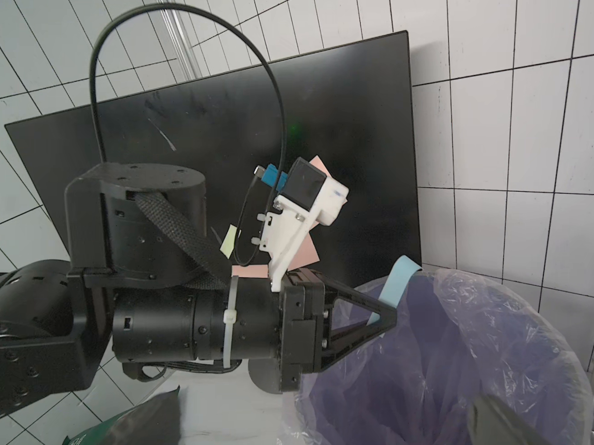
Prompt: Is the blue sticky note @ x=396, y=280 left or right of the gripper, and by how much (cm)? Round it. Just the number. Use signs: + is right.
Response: 5

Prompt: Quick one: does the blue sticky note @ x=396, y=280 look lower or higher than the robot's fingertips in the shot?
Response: higher

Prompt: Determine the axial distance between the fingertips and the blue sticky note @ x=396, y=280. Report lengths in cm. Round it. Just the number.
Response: 13

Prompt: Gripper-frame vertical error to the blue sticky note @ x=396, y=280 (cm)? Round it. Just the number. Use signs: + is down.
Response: 4

